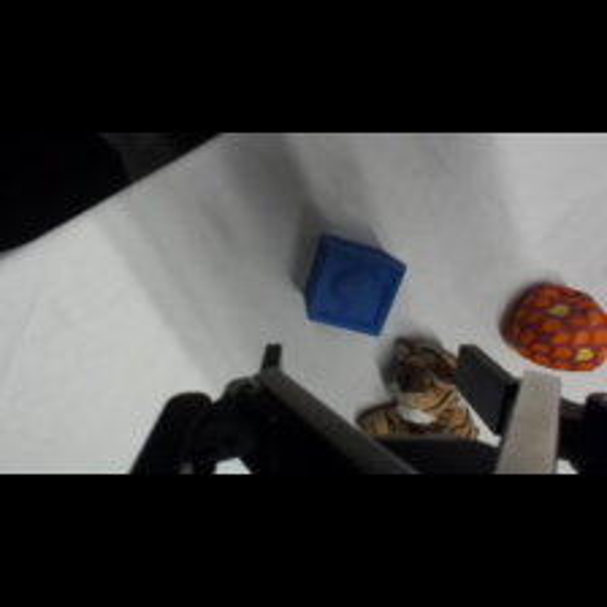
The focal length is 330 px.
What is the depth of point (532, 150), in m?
0.254
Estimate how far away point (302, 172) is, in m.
0.252
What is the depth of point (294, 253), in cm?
27.0
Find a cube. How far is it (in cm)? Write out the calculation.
Location: (353, 283)
Opposite edges: (341, 326), (365, 245)
Span in pixels = √((365 - 341)² + (326 - 245)²) = 84 px
Real span ≈ 6.0 cm
Depth = focal length × real span / span in pixels = 330 × 6.0 / 84 = 23.6 cm
